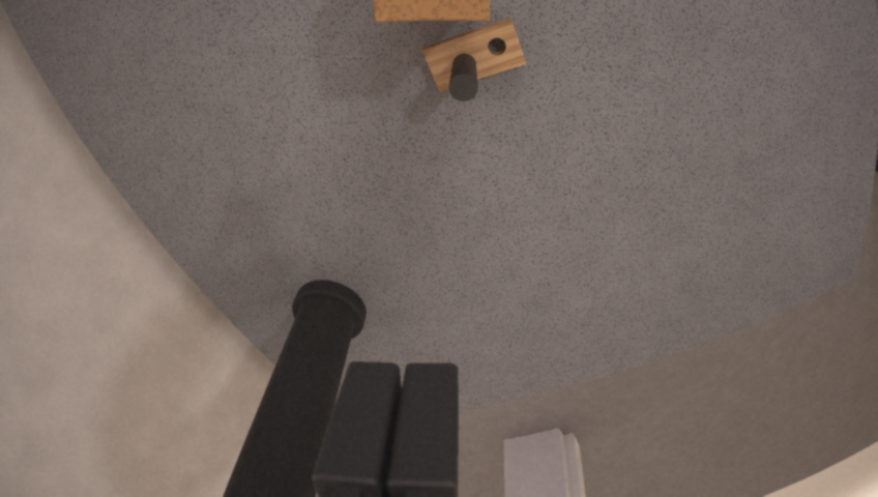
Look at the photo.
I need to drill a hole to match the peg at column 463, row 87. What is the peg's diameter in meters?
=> 0.02 m
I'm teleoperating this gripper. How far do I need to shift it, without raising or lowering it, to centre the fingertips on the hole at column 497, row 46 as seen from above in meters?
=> 0.03 m
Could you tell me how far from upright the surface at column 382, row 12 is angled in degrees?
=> 90°
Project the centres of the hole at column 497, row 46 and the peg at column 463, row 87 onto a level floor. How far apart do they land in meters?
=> 0.03 m
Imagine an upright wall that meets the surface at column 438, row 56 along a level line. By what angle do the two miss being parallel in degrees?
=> 90°
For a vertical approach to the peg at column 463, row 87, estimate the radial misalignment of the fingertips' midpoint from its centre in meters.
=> 0.01 m
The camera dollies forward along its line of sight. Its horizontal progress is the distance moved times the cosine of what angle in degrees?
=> 53°
